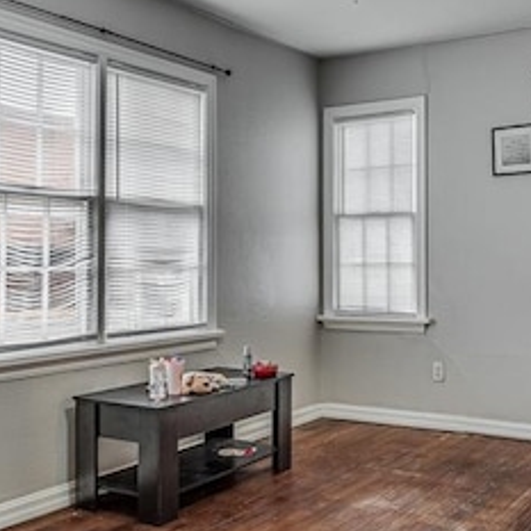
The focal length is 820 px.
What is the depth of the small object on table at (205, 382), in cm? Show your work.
Edge pixels: (182, 382), (229, 382)
Actual span ≈ 22.5 cm
Apparent span = 229 - 182 = 47 px
Distance = focal length × actual span / apparent span = 820 × 22.5 / 47 = 392.6 cm
